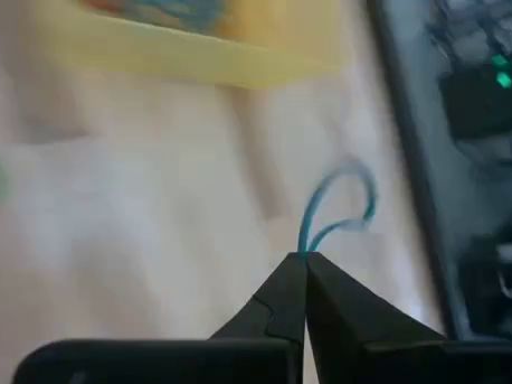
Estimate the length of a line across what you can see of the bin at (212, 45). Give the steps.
True size ≈ 18.1 cm
Opposite edges: (48, 44), (341, 44)
Apparent size = 341 - 48 = 293 px
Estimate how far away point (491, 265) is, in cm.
203.1
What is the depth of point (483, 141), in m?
2.723
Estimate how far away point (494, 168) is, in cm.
277.2
